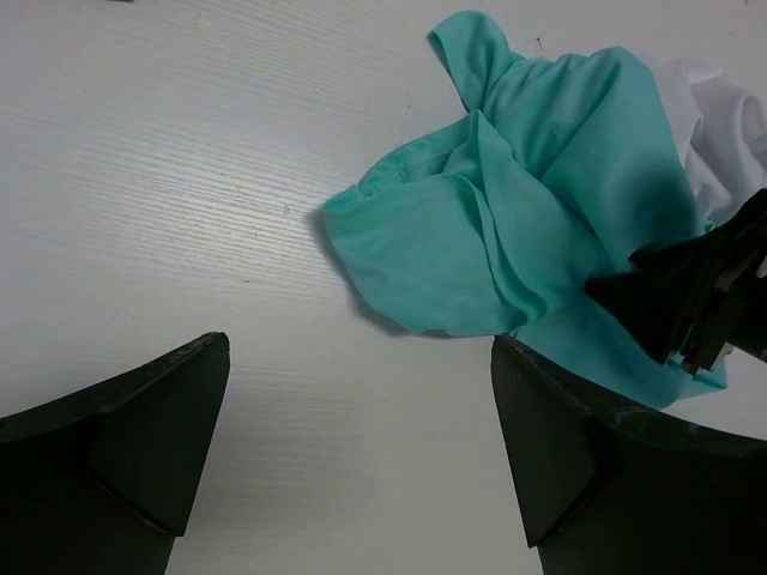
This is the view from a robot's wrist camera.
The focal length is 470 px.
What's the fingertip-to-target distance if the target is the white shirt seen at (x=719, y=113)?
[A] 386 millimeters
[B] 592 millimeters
[A] 386 millimeters
